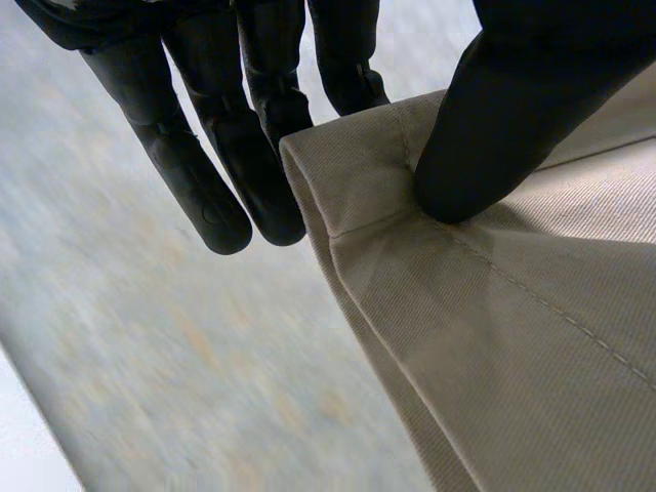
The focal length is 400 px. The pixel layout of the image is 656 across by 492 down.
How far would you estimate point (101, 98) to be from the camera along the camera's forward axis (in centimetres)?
67.8

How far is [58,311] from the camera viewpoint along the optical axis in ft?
1.932

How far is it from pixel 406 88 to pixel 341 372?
19.06 inches

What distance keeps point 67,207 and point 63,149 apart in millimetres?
105

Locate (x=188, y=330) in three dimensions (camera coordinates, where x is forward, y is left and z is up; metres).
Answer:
(0.579, 0.203, -0.117)

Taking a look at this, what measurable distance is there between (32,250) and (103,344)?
0.191 metres

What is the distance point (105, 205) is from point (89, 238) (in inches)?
2.22

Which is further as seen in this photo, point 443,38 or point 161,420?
point 443,38

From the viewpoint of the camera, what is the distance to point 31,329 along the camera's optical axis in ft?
1.912

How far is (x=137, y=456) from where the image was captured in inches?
21.23

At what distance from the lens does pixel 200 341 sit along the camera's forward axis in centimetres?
57.5

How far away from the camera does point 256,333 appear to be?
576 mm

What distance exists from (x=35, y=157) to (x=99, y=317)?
0.972 ft

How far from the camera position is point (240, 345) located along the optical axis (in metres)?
0.572

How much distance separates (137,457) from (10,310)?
291 millimetres

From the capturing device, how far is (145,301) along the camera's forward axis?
1.936 feet

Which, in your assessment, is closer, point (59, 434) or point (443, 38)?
point (59, 434)

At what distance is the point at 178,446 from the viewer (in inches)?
21.32

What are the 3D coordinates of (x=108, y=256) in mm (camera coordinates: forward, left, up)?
(608, 336, -11)

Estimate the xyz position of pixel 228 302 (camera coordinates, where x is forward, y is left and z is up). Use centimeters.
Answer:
(58.8, 14.7, -7.8)

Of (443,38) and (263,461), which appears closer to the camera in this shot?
(263,461)
